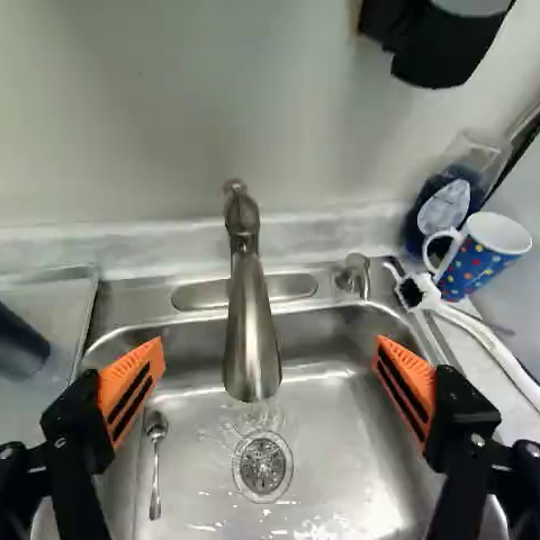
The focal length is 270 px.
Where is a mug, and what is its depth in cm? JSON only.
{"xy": [492, 241], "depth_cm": 40.1}
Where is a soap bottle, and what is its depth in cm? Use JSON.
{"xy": [456, 190], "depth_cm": 41.0}
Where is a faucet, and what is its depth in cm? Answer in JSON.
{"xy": [251, 357], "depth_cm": 21.6}
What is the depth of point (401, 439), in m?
0.483
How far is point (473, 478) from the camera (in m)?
0.091
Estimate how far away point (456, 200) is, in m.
0.419
